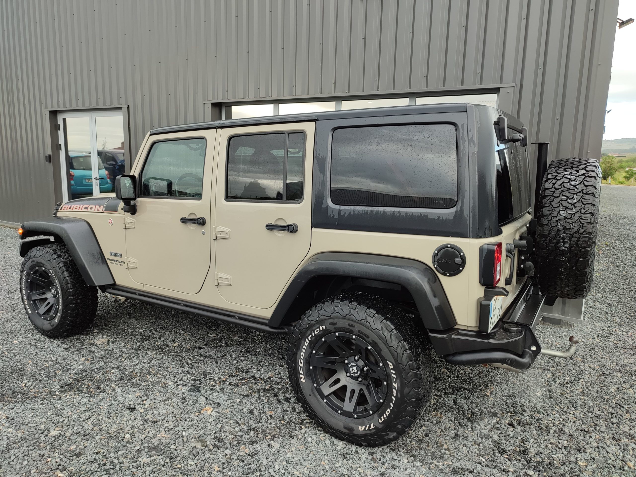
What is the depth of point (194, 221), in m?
3.073
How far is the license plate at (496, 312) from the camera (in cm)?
233.6
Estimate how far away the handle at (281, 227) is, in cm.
272.4
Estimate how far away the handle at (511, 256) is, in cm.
240.2
